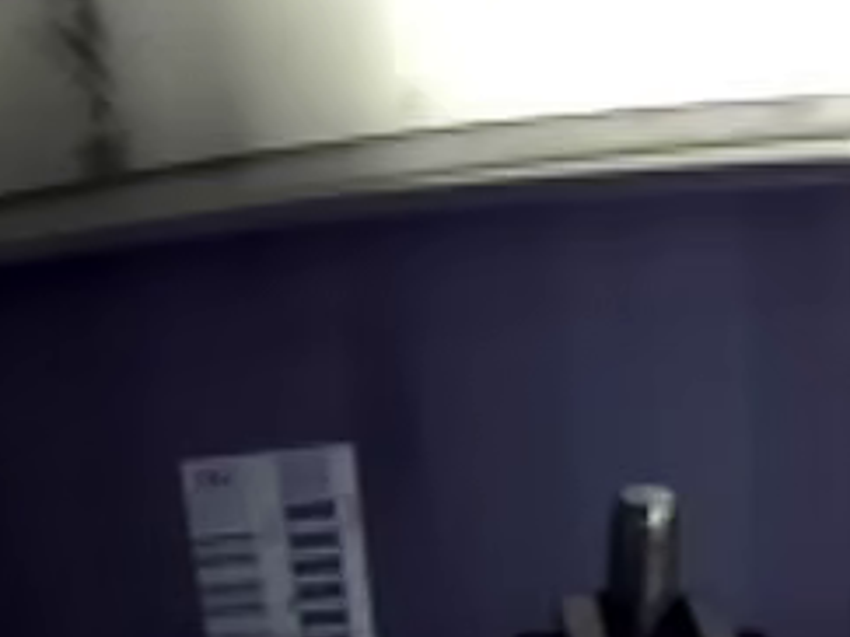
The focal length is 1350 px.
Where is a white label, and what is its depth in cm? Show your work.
Location: (285, 561)
Edge pixels: (198, 572), (364, 553)
Apparent size = √((364 - 198)² + (572 - 553)²) = 167 px
Real size ≈ 3.5 cm
Distance = focal length · real size / apparent size = 1350 · 3.5 / 167 = 28.3 cm
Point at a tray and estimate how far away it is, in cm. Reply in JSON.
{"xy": [85, 516], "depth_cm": 27.6}
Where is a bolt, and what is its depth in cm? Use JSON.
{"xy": [641, 540], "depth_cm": 17.0}
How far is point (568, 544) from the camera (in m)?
0.28
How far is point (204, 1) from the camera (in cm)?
24.7
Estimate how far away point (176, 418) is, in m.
0.27
